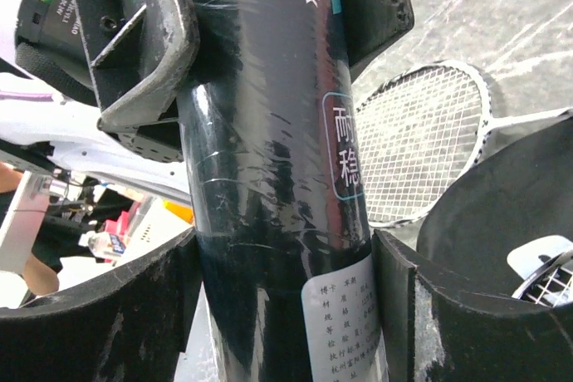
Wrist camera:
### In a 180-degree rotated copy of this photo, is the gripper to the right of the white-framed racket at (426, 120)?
Yes

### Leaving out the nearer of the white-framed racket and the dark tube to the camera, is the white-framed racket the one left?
Yes

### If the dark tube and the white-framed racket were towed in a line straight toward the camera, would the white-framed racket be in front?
No

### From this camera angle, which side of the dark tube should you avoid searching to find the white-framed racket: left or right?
Left

